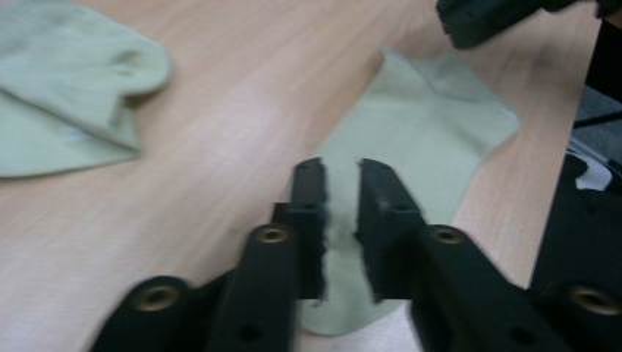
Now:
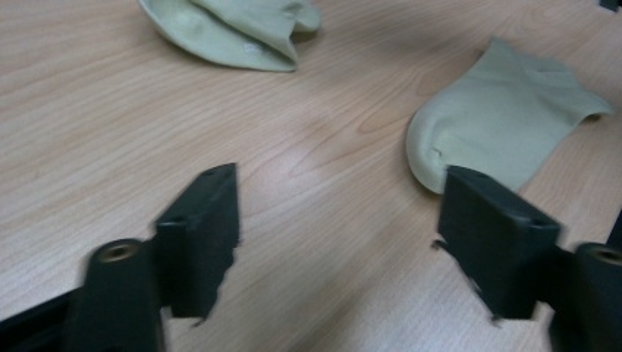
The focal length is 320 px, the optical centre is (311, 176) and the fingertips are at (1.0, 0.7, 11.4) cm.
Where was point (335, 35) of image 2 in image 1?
[196, 76]
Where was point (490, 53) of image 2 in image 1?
[385, 69]
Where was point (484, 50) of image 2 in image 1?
[379, 64]
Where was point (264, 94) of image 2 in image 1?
[97, 208]
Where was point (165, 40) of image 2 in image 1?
out of view
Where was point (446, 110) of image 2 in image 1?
[338, 163]
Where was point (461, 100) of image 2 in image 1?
[354, 146]
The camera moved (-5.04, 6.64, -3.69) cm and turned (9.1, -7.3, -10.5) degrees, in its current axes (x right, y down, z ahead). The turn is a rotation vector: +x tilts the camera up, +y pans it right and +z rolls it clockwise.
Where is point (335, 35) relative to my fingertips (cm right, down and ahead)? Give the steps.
Same point in image 1: (196, 76)
Lens distortion: small
With the camera's turn undone = (196, 76) rotated by (-9.1, 7.3, 10.5) degrees = (258, 118)
Parallax in y = 118 - 35 = 83 px
Pixels from centre = 118 - 176 = -58 px
Depth = (focal length * move down - pixels from centre * move ahead) / parallax = (320 * 6.64 - (-58) * (-3.69)) / 83 = (2124.8 - 214.02) / 83 = 1910.78 / 83 = 23.0 cm
Right of the camera = (x - centre x) * depth / focal length = (335 - 311) * 23.0 / 320 = 1.7 cm
Down from the camera = (y - centre y) * depth / focal length = (35 - 176) * 23.0 / 320 = -10.1 cm
Offset = (right, down, depth) - fingertips = (1.7, -10.1, 23.0) - (1.0, 0.7, 11.4) = (0.7, -10.8, 11.6) cm
Between the fingers? no
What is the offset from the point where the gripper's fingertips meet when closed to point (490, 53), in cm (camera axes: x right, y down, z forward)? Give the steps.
Same point in image 1: (385, 69)
Lens distortion: small
With the camera's turn undone = (385, 69) rotated by (-9.1, 7.3, 10.5) degrees = (440, 139)
Parallax in y = 139 - 53 = 86 px
Pixels from centre = 139 - 176 = -37 px
Depth = (focal length * move down - pixels from centre * move ahead) / parallax = (320 * 6.64 - (-37) * (-3.69)) / 86 = (2124.8 - 136.53) / 86 = 1988.27 / 86 = 23.1 cm
Right of the camera: about 13.2 cm
Down from the camera: about -8.9 cm
Offset = (right, down, depth) - fingertips = (13.2, -8.9, 23.1) - (1.0, 0.7, 11.4) = (12.2, -9.6, 11.7) cm
Between the fingers? no
